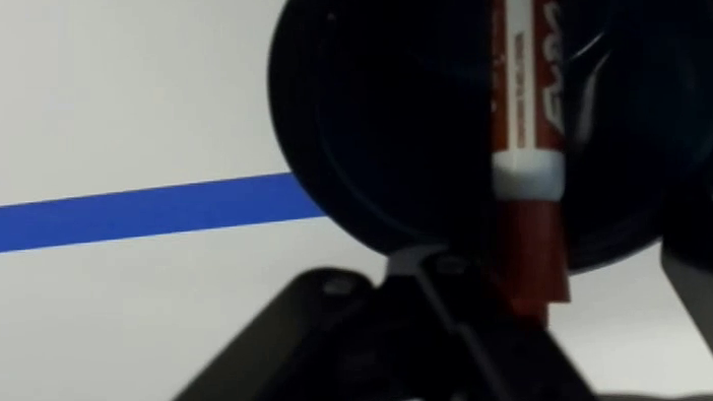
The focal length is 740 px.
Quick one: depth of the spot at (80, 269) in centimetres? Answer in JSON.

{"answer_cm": 33.5}

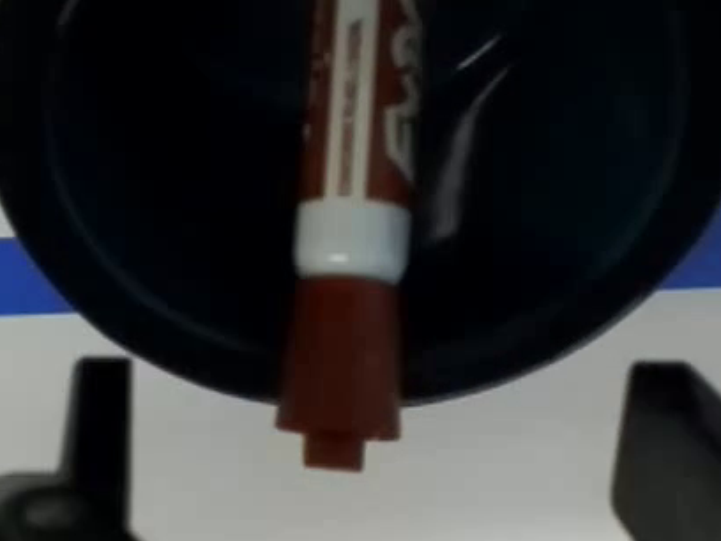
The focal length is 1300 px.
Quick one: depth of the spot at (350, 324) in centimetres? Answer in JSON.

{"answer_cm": 19.1}

